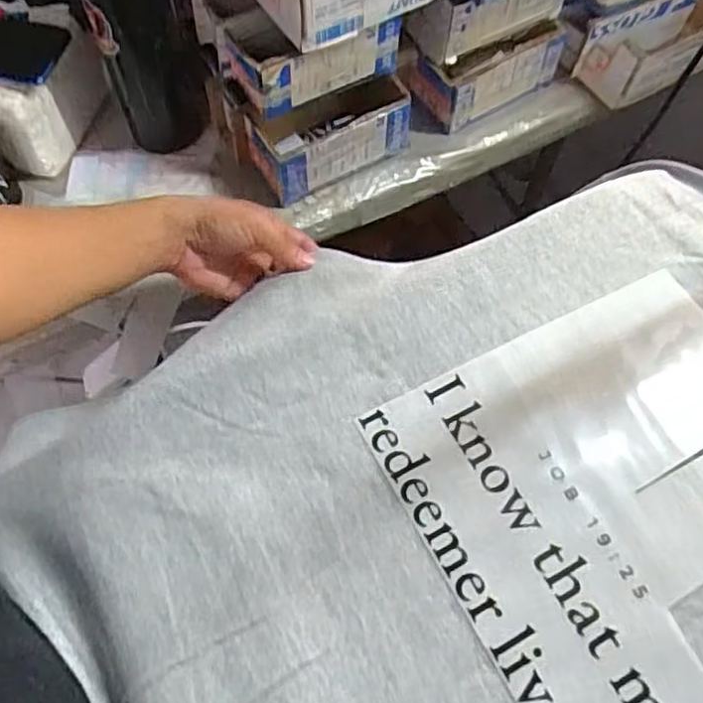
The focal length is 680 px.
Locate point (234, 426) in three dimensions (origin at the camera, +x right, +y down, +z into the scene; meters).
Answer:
(-0.078, 0.049, 0.455)

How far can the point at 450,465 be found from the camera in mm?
445

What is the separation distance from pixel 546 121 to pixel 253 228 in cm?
40.7

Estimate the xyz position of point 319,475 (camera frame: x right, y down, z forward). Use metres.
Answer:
(-0.021, 0.078, 0.442)

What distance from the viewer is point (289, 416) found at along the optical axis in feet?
1.504

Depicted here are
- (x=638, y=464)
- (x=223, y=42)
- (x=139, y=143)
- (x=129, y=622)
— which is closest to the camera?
(x=129, y=622)

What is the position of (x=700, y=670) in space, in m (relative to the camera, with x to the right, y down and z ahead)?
(0.191, 0.173, 0.397)

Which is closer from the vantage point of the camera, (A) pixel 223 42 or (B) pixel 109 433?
(B) pixel 109 433

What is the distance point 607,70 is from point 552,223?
306 millimetres

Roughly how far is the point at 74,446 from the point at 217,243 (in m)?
0.183

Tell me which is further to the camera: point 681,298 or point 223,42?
point 223,42

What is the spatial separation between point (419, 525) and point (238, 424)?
0.434 ft

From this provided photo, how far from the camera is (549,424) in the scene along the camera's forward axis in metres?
0.456

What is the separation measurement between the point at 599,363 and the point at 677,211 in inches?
6.05

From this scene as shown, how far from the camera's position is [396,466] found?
0.446 metres

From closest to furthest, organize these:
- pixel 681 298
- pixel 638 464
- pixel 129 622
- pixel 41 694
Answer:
pixel 41 694
pixel 129 622
pixel 638 464
pixel 681 298

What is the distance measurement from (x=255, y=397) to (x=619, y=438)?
0.786 ft

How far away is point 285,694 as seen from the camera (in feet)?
1.278

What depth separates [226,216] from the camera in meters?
0.515

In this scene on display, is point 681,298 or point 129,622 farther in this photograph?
point 681,298

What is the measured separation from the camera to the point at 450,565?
1.380ft

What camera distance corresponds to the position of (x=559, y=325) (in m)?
0.488

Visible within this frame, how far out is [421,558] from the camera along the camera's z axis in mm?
423
